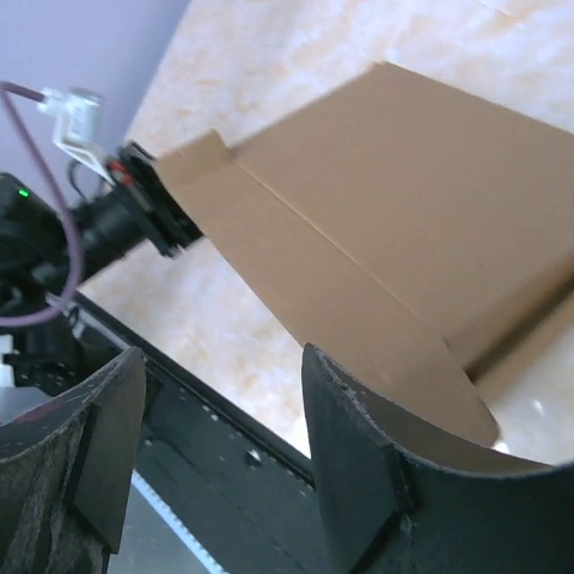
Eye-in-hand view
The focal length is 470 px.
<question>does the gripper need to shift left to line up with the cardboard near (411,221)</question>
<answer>no</answer>
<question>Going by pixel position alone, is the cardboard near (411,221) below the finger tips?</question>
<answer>no</answer>
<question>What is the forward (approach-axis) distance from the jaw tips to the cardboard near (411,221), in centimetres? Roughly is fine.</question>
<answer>14 cm</answer>
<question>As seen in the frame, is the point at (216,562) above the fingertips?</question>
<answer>no</answer>
